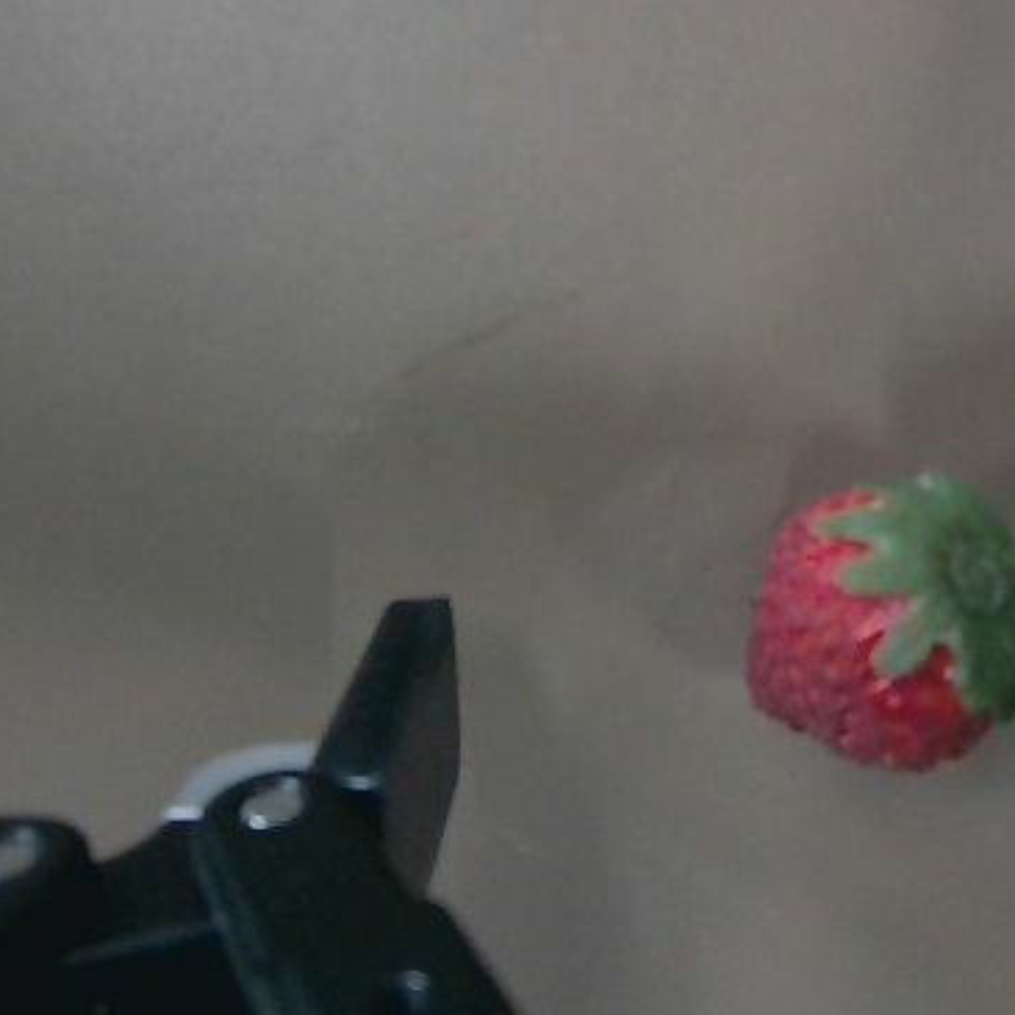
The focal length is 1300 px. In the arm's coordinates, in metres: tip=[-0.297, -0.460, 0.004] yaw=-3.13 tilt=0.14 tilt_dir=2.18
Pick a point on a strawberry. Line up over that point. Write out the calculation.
Strawberry: pixel (894, 600)
Spot straight below the gripper: (767, 660)
Error right in the image ≈ 0.009 m
Error up in the image ≈ 0.022 m
Image right, in the arm's axes = (cos(yaw), sin(yaw)) = (cos(-3.13), sin(-3.13)) = (-1.000, -0.012)
Image up, in the arm's axes = (-sin(yaw), cos(yaw)) = (0.012, -1.000)
Move = error right × image right + error up × image up = 0.009 × (-1.000, -0.012) + 0.022 × (0.012, -1.000) = (-0.009, -0.022) m
New position = tip + move = (-0.297, -0.460) + (-0.009, -0.022) = (-0.306, -0.482) m
Length of the move = √((-0.009)² + (-0.022)²) = 0.024 m
Lined up already (within 0.02 m)? 0.024 ≥ 0.02, so no
